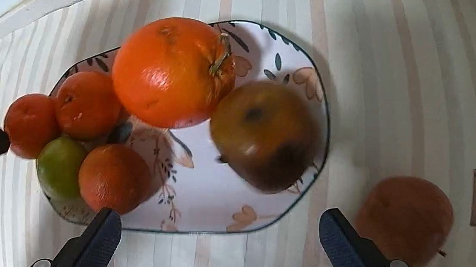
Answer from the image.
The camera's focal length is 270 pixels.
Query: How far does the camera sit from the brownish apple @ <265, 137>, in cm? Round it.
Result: Somewhere near 13cm.
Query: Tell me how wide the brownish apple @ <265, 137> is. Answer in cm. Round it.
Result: 6cm or so.
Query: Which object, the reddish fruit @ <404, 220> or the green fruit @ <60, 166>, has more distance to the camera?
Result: It would be the green fruit.
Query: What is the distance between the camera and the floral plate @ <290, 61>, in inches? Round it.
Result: 7in.
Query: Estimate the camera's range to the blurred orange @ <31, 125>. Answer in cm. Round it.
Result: Its depth is about 19cm.
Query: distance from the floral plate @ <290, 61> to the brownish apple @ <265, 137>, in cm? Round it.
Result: They're about 8cm apart.
